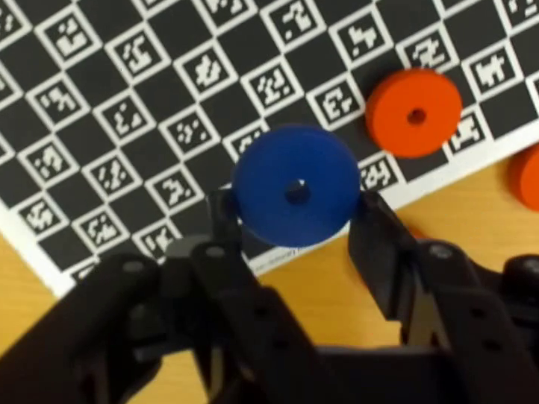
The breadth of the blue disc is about 3.8 centimetres.
